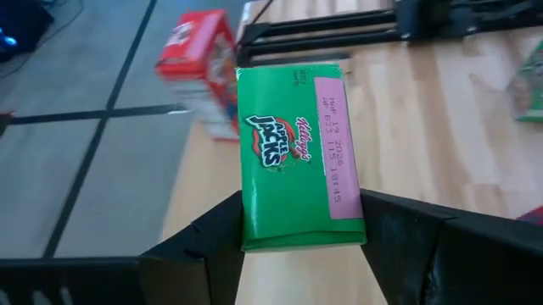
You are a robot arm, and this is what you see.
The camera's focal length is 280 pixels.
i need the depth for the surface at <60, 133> 197.4 cm.
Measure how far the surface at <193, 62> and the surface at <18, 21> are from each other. 327.3 cm.
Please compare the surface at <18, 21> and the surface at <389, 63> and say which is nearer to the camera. The surface at <389, 63>.
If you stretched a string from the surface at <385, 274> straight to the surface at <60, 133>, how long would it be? 247.7 cm.
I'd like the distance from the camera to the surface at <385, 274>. 7.9 cm.
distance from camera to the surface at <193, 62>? 22.2 cm.
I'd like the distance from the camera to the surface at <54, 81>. 234.1 cm.
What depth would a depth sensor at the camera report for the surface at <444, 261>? 5.4 cm.
